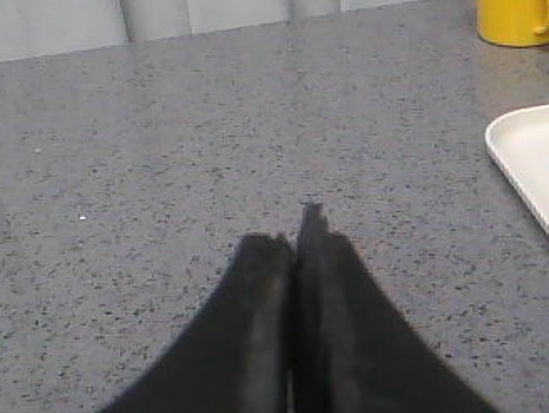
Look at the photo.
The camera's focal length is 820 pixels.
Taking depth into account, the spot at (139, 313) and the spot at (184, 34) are 0.394 meters apart.
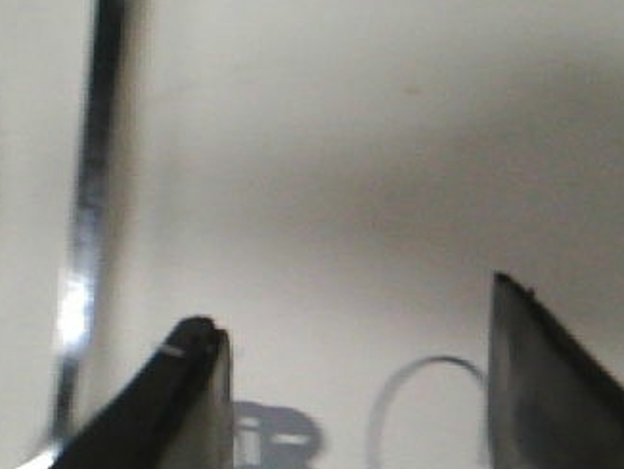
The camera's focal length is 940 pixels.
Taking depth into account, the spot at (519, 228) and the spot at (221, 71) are 0.070 meters apart.
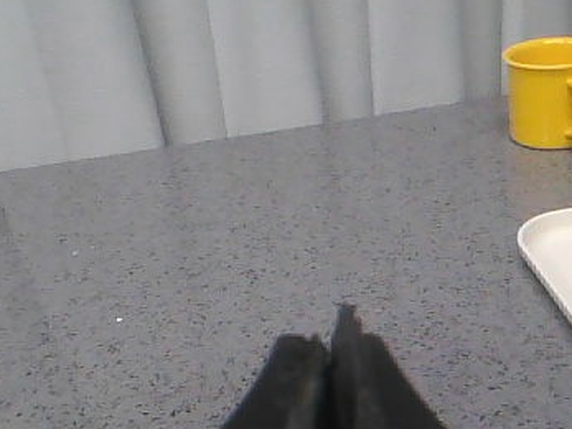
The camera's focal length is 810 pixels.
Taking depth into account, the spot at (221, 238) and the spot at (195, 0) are 0.246 meters apart.
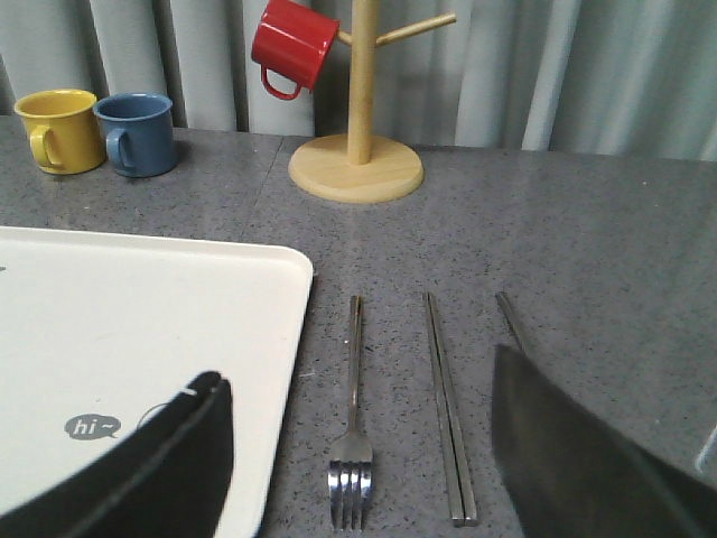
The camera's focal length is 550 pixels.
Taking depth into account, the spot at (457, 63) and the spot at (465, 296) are 0.323 meters apart.
